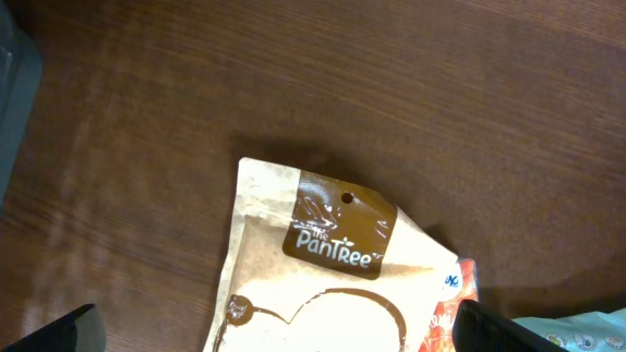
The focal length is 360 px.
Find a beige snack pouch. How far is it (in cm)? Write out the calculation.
Pixel: (335, 270)
Edges: (221, 274), (431, 317)
Apparent size = sqrt((431 - 221)**2 + (317 - 274)**2) = 214 px
Physical size ~ 15.1 cm
Distance from the camera = focal length * physical size / apparent size = 360 * 15.1 / 214 = 25.4 cm
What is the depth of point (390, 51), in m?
0.275
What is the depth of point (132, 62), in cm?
28.0
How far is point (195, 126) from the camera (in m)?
0.276
